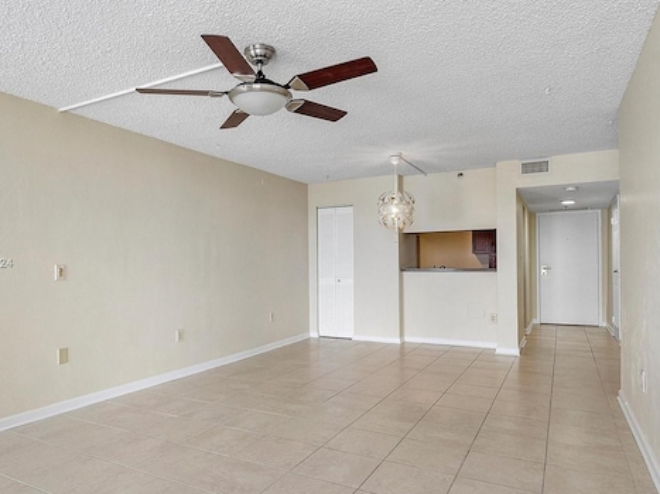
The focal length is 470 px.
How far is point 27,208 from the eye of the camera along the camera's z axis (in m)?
3.36

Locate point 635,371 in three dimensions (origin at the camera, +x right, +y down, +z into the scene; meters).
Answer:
(2.06, 0.86, 3.37)

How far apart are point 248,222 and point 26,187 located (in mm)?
2855

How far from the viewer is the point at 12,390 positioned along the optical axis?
3183mm

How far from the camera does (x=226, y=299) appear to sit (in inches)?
215

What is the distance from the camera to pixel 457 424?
341 centimetres

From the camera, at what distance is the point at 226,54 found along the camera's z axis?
88.5 inches

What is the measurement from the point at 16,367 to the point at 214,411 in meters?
1.51

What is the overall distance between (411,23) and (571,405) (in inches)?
126

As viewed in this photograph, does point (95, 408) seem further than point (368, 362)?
No

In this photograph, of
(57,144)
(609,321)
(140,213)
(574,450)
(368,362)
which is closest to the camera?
(574,450)

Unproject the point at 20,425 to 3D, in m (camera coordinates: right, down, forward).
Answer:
(-2.28, 1.32, 3.19)

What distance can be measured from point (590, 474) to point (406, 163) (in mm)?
4080

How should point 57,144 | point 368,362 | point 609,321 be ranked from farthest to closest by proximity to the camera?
point 609,321
point 368,362
point 57,144

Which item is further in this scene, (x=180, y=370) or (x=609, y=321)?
(x=609, y=321)

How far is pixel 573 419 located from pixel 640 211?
1.57 meters

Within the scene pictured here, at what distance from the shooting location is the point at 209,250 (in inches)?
206

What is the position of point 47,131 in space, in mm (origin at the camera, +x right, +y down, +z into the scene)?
(-2244, -912, 3537)

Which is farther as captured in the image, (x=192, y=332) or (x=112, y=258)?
(x=192, y=332)

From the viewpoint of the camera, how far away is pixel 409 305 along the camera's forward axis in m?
6.91

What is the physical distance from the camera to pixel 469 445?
3.01 metres

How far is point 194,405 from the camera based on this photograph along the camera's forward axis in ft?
12.3

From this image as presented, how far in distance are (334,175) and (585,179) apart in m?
3.03
